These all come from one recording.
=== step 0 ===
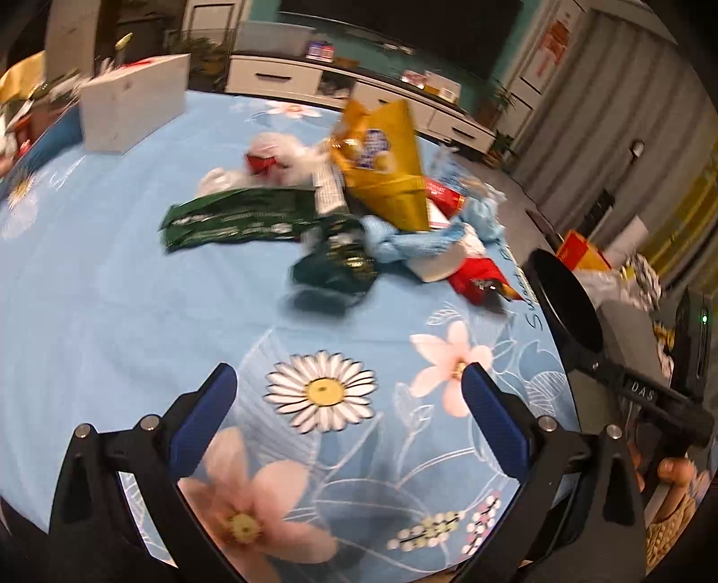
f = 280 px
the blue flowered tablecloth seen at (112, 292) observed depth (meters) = 0.156
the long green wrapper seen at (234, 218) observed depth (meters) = 0.212
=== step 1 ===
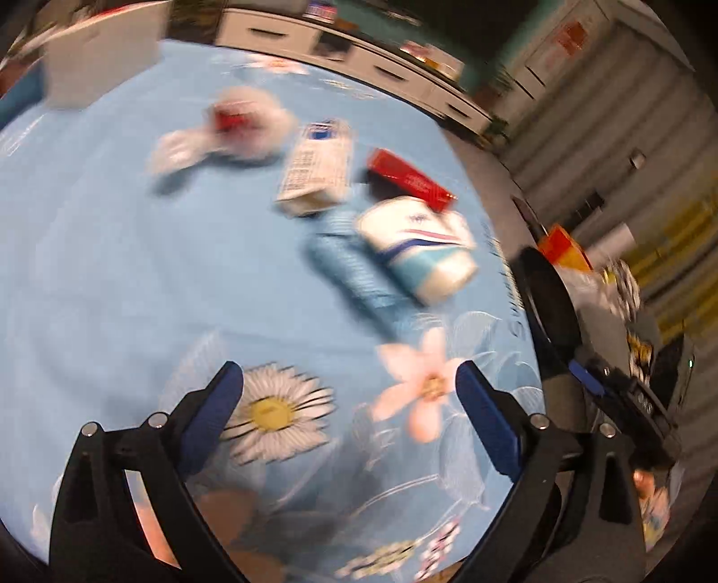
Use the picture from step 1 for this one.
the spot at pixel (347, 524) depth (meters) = 0.119
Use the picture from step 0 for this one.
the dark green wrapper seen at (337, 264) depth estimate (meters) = 0.179
